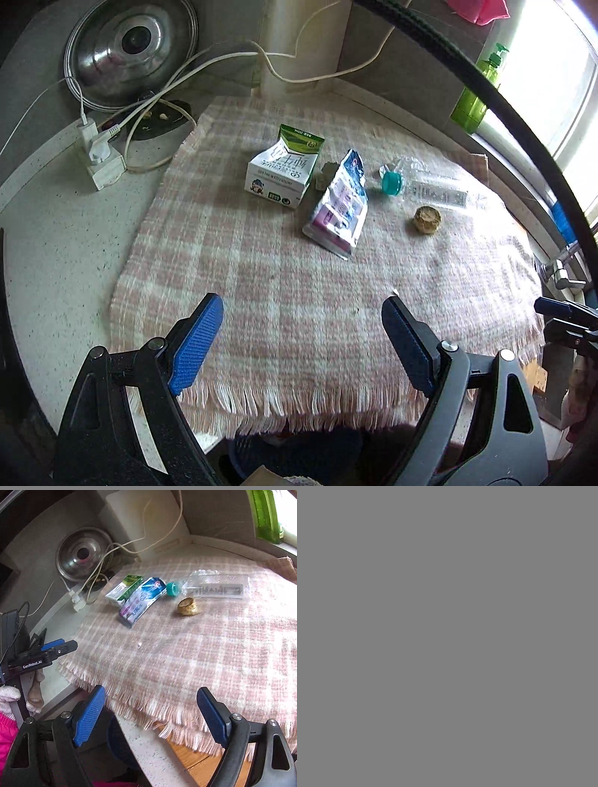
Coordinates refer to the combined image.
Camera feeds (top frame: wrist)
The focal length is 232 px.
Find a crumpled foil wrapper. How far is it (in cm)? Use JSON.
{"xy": [340, 210], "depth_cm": 24.6}
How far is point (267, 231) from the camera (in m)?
0.234
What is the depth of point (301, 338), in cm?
17.8
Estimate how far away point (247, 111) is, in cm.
36.8
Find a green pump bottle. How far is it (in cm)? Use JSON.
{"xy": [469, 112], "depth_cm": 41.5}
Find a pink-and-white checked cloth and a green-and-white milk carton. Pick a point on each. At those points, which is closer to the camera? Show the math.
Pink-and-white checked cloth: pixel (299, 284), depth: about 20.7 cm
Green-and-white milk carton: pixel (282, 170), depth: about 23.1 cm
Comparison: 20.7 < 23.1
Closer: pink-and-white checked cloth
